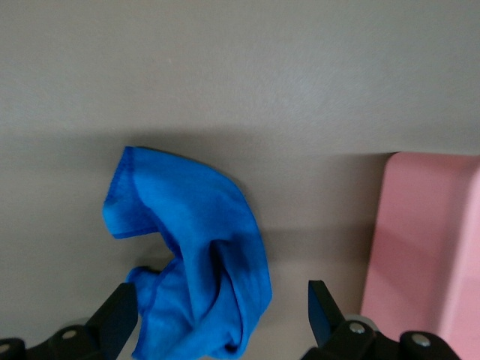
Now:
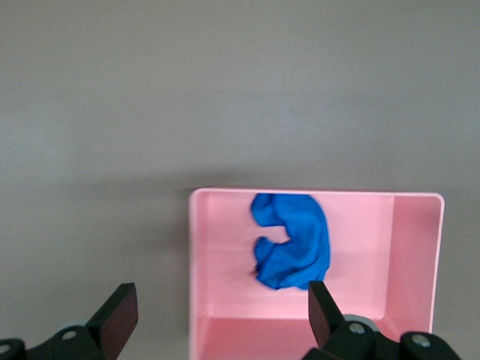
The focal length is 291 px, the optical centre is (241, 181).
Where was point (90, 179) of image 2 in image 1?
[146, 131]
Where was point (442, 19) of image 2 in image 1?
out of view
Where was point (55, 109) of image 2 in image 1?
out of view
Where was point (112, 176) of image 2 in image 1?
[193, 127]
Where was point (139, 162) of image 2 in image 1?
[251, 100]
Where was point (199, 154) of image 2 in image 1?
[379, 89]
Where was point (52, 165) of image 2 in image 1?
[68, 97]
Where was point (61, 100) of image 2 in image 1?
out of view
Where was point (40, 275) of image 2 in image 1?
[46, 310]
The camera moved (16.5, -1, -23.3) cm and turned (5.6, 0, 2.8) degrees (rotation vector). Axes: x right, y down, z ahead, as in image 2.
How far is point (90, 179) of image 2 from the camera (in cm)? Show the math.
In image 1: (146, 131)
Lens distortion: small
Corrected for the turn = (146, 131) rotated by (-5.6, 0, -2.8) degrees = (145, 165)
Disparity in x = 145 - 90 = 55 px
Pixels from centre = 145 - 241 = -96 px
Depth = (focal length * move right - pixels from centre * move ahead) / disparity = (291 * 16.5 - (-96) * (-23.3)) / 55 = (4801.5 - 2236.8) / 55 = 2564.7 / 55 = 46.6 cm
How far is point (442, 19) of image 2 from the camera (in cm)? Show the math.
In image 1: out of view, so can't triangulate
Estimated depth ~ 43.6 cm
